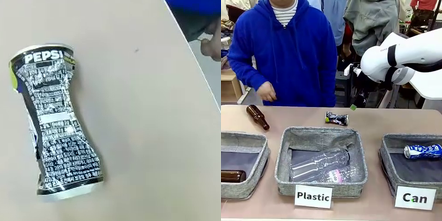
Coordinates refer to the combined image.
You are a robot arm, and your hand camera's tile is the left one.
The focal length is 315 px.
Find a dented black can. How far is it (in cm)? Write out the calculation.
Position in the image: (56, 133)
Edge pixels: (39, 46), (73, 196)
Size in pixels = √((73 − 39)² + (196 − 46)²) = 154 px
Physical size ≈ 10.7 cm
Distance = focal length × physical size ÷ size in pixels = 315 × 10.7 ÷ 154 = 21.9 cm
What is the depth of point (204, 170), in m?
0.263
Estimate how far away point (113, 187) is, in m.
0.260
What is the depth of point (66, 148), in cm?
21.7
